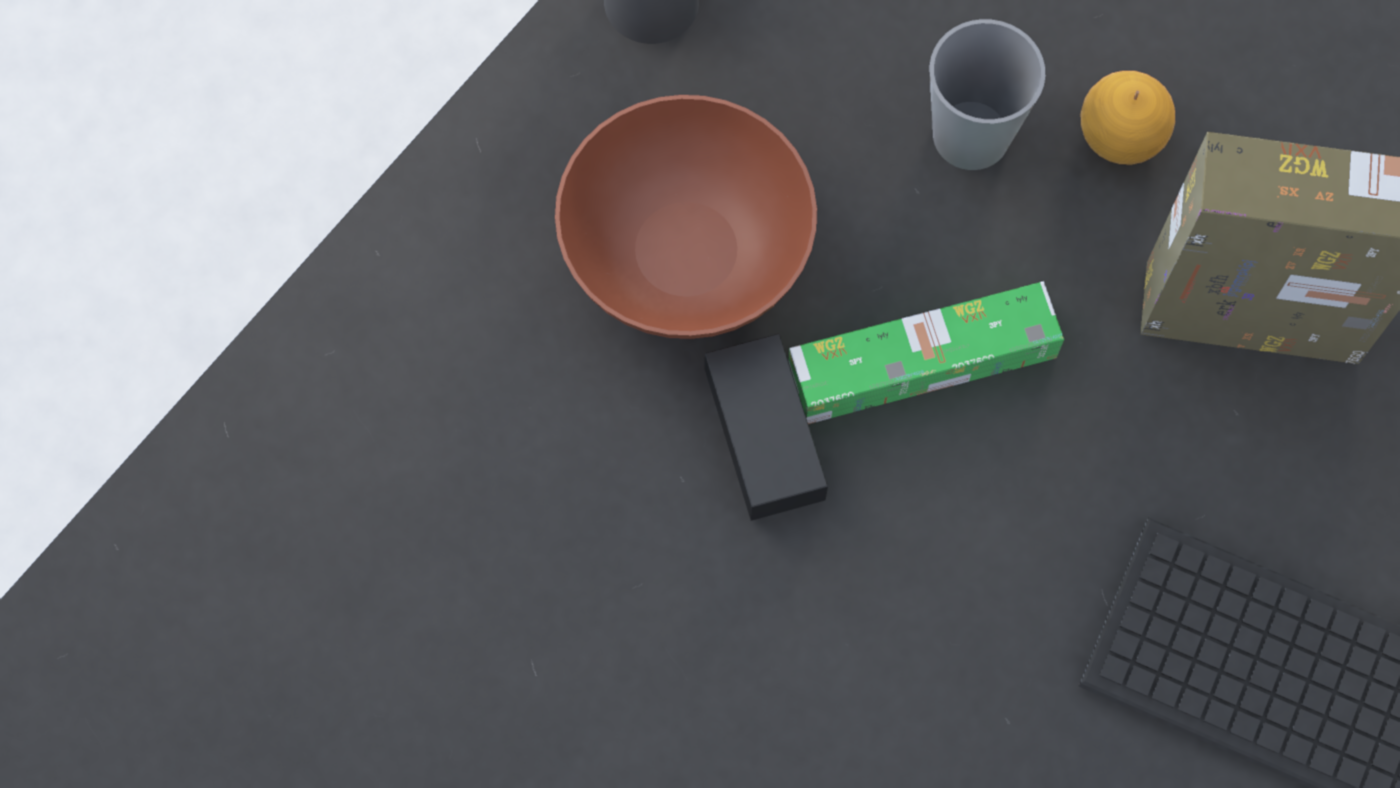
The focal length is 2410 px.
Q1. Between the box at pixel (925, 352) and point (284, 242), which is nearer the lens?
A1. The box at pixel (925, 352), it seems.

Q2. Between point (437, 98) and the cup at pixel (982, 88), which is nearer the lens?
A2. The cup at pixel (982, 88), it seems.

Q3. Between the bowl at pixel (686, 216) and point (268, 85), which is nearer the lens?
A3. The bowl at pixel (686, 216), it seems.

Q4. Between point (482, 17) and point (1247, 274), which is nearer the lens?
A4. Point (1247, 274), it seems.

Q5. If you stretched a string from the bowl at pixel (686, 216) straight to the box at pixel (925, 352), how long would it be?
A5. They're about 0.21 m apart.

